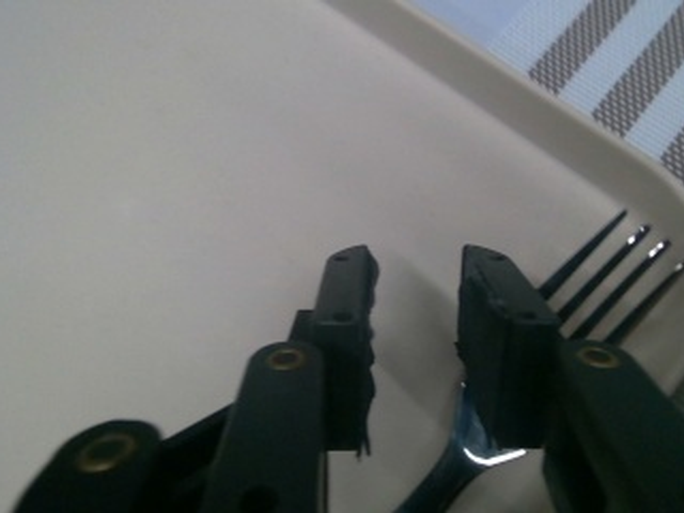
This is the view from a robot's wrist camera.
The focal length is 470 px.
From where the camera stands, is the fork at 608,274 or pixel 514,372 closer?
Looks like pixel 514,372.
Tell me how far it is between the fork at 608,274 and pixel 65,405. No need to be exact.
Just about 0.15 metres.
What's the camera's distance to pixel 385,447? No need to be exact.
Maybe 0.11 metres.
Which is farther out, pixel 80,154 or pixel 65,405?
The more distant is pixel 80,154.
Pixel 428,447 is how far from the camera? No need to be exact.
0.11 metres.
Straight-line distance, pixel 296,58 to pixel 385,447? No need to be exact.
Straight line: 0.12 metres.
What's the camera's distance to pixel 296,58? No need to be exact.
It's about 0.15 metres away.
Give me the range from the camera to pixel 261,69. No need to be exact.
Roughly 0.15 metres.
